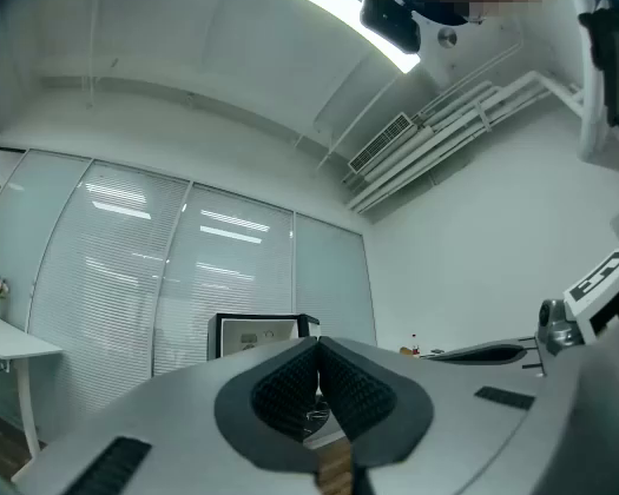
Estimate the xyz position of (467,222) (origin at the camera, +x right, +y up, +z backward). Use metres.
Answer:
(1.665, 0.271, -1.491)

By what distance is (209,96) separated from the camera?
5.082ft

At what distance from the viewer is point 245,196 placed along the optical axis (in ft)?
5.682

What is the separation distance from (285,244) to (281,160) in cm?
118.8

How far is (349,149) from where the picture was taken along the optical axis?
2.273 m

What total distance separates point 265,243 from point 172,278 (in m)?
0.857

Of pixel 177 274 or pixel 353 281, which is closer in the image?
pixel 177 274

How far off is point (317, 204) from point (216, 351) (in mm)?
1953

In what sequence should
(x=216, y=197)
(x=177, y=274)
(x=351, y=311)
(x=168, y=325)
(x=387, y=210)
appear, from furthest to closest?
(x=387, y=210) → (x=351, y=311) → (x=216, y=197) → (x=177, y=274) → (x=168, y=325)

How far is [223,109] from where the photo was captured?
1876mm

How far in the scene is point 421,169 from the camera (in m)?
1.783

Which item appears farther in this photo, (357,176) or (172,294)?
(357,176)

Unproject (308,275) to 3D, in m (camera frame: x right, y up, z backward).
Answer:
(-0.013, -0.283, -1.793)

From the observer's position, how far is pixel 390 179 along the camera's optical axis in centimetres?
207.2

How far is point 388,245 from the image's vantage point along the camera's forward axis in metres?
2.364

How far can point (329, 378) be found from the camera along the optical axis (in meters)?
0.091

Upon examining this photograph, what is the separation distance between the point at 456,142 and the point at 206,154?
105.78 inches

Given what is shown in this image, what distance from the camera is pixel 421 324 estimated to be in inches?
67.88

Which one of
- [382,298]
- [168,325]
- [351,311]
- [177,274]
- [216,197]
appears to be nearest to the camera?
[168,325]

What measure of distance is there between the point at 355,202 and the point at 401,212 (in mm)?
663

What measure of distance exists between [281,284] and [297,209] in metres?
0.908

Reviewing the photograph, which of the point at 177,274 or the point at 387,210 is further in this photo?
the point at 387,210

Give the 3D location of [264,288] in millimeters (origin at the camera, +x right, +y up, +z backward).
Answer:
(-393, -357, -1515)
